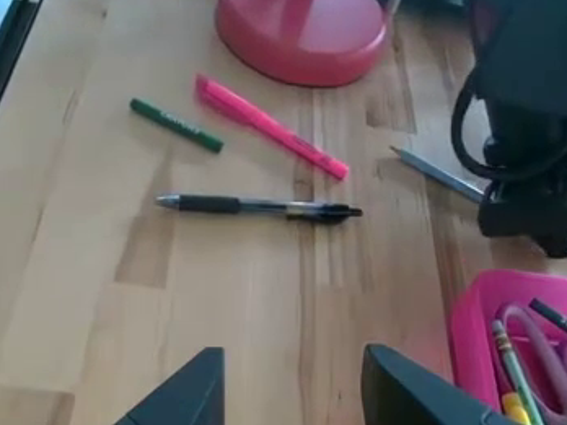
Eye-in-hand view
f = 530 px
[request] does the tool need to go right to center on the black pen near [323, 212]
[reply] Yes.
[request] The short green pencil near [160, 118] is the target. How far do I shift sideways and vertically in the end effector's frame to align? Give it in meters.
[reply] Left: 0.07 meters, up: 0.03 meters.
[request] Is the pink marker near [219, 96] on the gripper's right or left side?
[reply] Left.
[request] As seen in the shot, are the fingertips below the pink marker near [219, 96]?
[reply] Yes.
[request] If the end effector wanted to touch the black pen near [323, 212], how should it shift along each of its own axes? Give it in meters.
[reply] Right: 0.05 meters, down: 0.03 meters, forward: 0.26 meters.
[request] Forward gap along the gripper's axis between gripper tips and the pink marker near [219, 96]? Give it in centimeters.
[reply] Roughly 32 centimeters.
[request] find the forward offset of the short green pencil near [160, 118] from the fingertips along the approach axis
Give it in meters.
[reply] Roughly 0.30 meters.
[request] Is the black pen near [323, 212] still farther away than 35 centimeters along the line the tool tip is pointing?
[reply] No.
